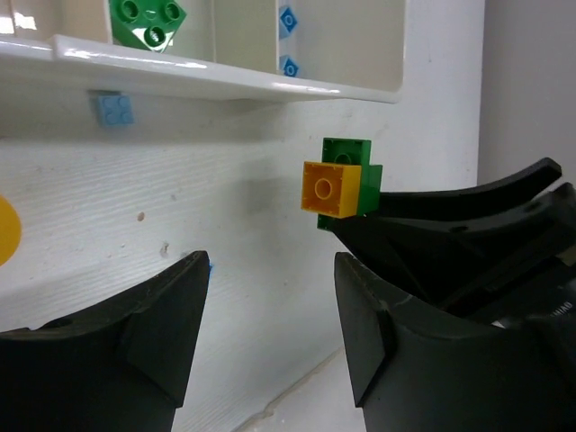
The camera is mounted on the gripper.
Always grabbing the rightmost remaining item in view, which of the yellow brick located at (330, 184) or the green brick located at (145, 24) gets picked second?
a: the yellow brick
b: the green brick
b
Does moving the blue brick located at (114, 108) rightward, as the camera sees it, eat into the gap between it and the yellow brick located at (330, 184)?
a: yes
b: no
a
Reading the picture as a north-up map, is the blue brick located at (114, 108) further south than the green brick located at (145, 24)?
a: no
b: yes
b
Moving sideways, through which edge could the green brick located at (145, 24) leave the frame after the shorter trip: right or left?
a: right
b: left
b
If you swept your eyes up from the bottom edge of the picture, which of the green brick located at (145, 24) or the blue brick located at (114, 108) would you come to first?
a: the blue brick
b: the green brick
a
